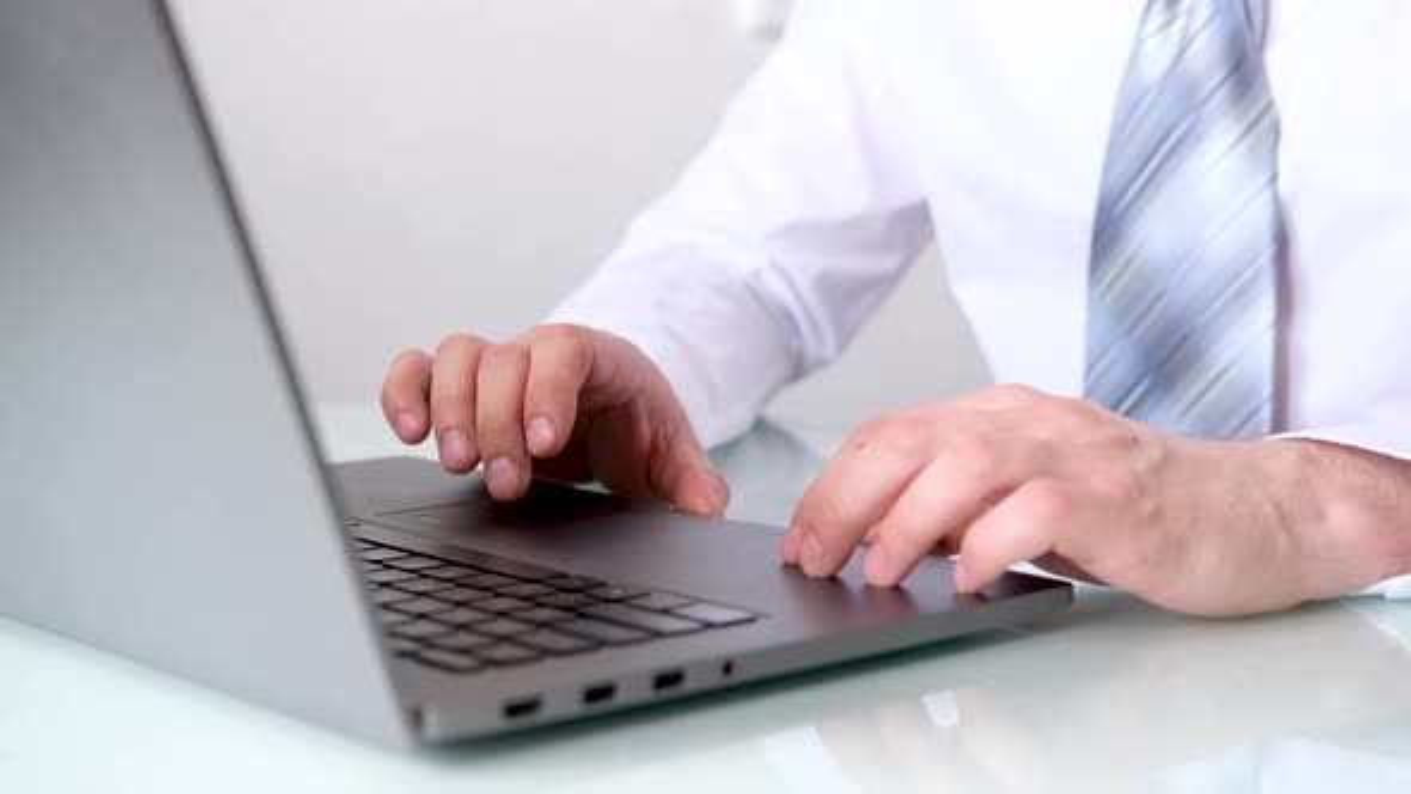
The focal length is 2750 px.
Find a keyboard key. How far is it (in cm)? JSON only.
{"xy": [642, 618], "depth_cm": 93.0}
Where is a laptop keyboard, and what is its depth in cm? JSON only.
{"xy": [520, 608], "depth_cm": 94.1}
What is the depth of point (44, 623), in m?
1.00
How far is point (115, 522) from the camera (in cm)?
88.7
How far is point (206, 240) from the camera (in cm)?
78.4
